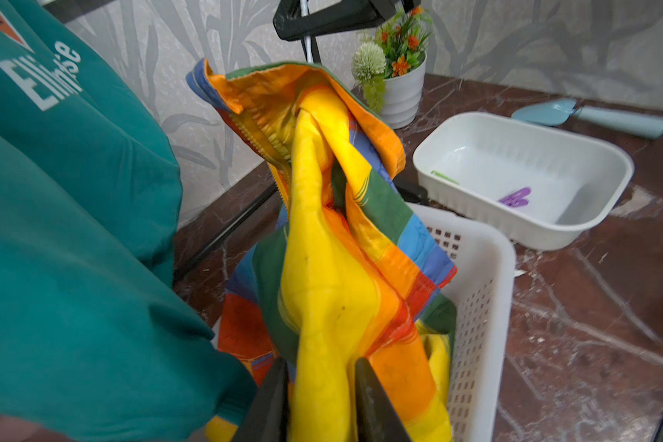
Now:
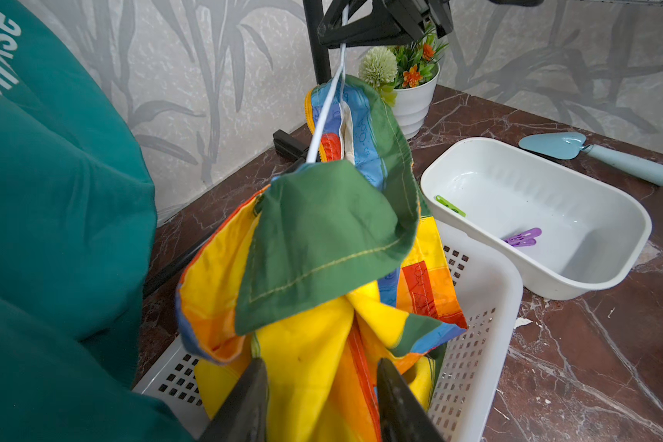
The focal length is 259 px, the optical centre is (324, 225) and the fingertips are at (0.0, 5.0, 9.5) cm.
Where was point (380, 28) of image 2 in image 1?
[355, 17]
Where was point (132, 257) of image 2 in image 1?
[164, 215]
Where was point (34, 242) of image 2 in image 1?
[98, 193]
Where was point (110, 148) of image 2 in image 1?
[145, 138]
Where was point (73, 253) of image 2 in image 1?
[123, 204]
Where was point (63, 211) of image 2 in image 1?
[115, 174]
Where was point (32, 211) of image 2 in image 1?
[96, 170]
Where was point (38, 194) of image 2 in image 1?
[100, 159]
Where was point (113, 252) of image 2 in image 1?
[151, 209]
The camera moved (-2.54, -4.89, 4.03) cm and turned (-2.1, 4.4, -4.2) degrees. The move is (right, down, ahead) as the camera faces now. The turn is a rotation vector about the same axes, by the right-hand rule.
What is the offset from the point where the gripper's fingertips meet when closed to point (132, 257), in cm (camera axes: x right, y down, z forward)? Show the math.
In image 1: (164, 215)
Lens distortion: small
With the camera's turn undone = (164, 215) rotated by (2.1, -4.4, 4.2) degrees = (136, 192)
Shift in y = 192 − 257 = -65 px
Pixels from centre = 192 − 225 = -33 px
Depth = (focal length × move down − pixels from centre × move ahead) / shift = (259 × (-4.89) − (-33) × 4.03) / (-65) = (-1266.51 − (-132.99)) / (-65) = -1133.52 / (-65) = 17.4 cm
Right of the camera ≈ -12.9 cm
Down from the camera ≈ 2.0 cm
Offset = (right, down, depth) − fingertips = (-12.9, 2.0, 17.4) − (0.0, 5.0, 9.5) = (-12.9, -3.0, 7.9) cm
Between the fingers? no
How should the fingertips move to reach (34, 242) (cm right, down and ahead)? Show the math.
In image 1: (98, 193)
Lens distortion: small
With the camera's turn undone = (98, 193) rotated by (2.1, -4.4, 4.2) degrees = (62, 162)
Shift in y = 162 − 242 = -80 px
Pixels from centre = 162 − 225 = -63 px
Depth = (focal length × move down − pixels from centre × move ahead) / shift = (259 × (-4.89) − (-63) × 4.03) / (-80) = (-1266.51 − (-253.89)) / (-80) = -1012.62 / (-80) = 12.7 cm
Right of the camera = (x − centre x) × depth / focal length = (34 − 324) × 12.7 / 259 = -14.2 cm
Down from the camera = (y − centre y) × depth / focal length = (242 − 225) × 12.7 / 259 = 0.8 cm
Offset = (right, down, depth) − fingertips = (-14.2, 0.8, 12.7) − (0.0, 5.0, 9.5) = (-14.2, -4.2, 3.2) cm
Between the fingers? no
